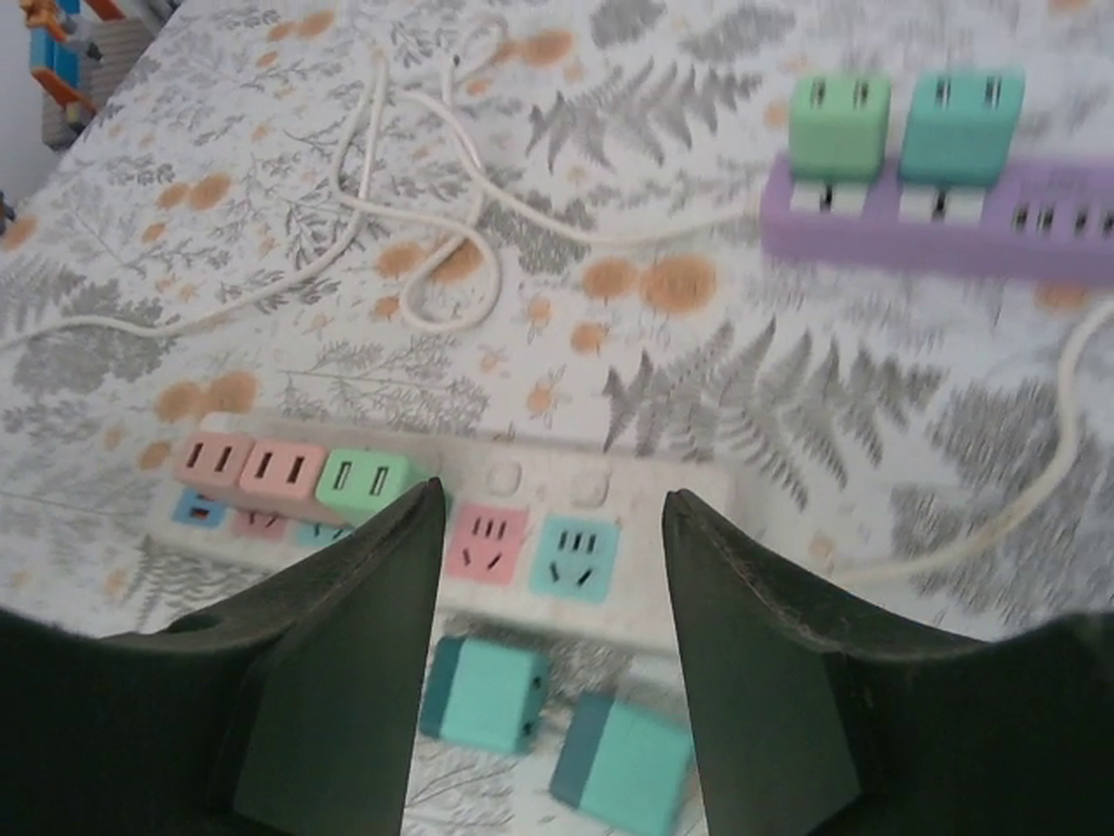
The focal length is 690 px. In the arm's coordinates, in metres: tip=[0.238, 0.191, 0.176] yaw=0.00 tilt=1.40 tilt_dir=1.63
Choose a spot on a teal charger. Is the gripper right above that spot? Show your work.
Teal charger: pixel (965, 114)
Where the gripper would land: (678, 650)
Error right in the image ≈ 0.144 m
Error up in the image ≈ 0.188 m
Image right, in the arm's axes = (cos(yaw), sin(yaw)) = (cos(0.00), sin(0.00)) = (1.000, 0.000)
Image up, in the arm's axes = (-sin(yaw), cos(yaw)) = (0.000, 1.000)
Move = error right · image right + error up · image up = 0.144 · (1.000, 0.000) + 0.188 · (0.000, 1.000) = (0.144, 0.188) m
New position = tip + move = (0.238, 0.191) + (0.144, 0.188) = (0.382, 0.379) m
Distance to move = √(0.144² + 0.188²) = 0.237 m
Lined up (within 0.02 m)? 0.237 ≥ 0.02, so no
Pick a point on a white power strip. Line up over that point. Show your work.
White power strip: pixel (554, 530)
Where the gripper would land: (678, 650)
Error right in the image ≈ -0.045 m
Error up in the image ≈ 0.047 m
Image right, in the arm's axes = (cos(yaw), sin(yaw)) = (cos(0.00), sin(0.00)) = (1.000, 0.000)
Image up, in the arm's axes = (-sin(yaw), cos(yaw)) = (0.000, 1.000)
Move = error right · image right + error up · image up = -0.045 · (1.000, 0.000) + 0.047 · (0.000, 1.000) = (-0.045, 0.047) m
New position = tip + move = (0.238, 0.191) + (-0.045, 0.047) = (0.193, 0.238) m
Distance to move = √((-0.045)² + 0.047²) = 0.065 m
Lined up before the move (within 0.02 m)? 0.065 ≥ 0.02, so no
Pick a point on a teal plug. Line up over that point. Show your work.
Teal plug: pixel (838, 112)
Where the gripper would land: (678, 650)
Error right in the image ≈ 0.098 m
Error up in the image ≈ 0.205 m
Image right, in the arm's axes = (cos(yaw), sin(yaw)) = (cos(0.00), sin(0.00)) = (1.000, 0.000)
Image up, in the arm's axes = (-sin(yaw), cos(yaw)) = (0.000, 1.000)
Move = error right · image right + error up · image up = 0.098 · (1.000, 0.000) + 0.205 · (0.000, 1.000) = (0.098, 0.205) m
New position = tip + move = (0.238, 0.191) + (0.098, 0.205) = (0.336, 0.396) m
Distance to move = √(0.098² + 0.205²) = 0.227 m
Lined up before the move (within 0.02 m)? 0.227 ≥ 0.02, so no
